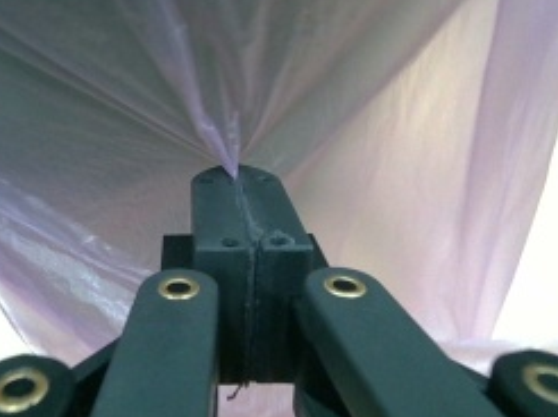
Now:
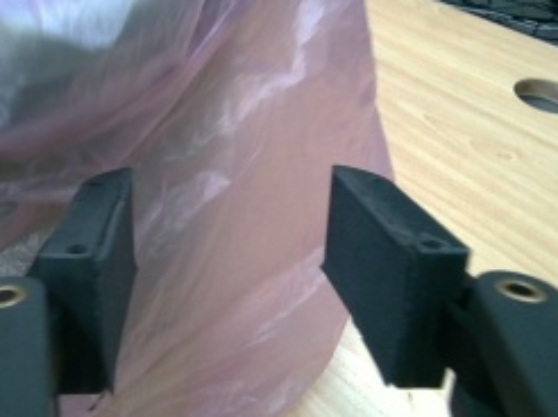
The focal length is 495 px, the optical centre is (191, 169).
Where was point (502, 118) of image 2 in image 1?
out of view
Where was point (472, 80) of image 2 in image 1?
out of view
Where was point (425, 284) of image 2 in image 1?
on the gripper
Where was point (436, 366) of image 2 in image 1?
on the gripper
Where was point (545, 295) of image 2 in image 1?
on the gripper
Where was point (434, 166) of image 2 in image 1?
out of view
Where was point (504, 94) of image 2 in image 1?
out of view
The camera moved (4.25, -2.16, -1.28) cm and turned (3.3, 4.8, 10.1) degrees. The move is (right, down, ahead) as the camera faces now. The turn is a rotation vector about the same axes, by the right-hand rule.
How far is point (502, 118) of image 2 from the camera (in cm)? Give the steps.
Match in image 1: out of view, so can't triangulate
Depth by eye ≈ 37.5 cm
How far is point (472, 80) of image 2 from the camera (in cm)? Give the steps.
Match in image 1: out of view, so can't triangulate
Depth by eye ≈ 41.4 cm
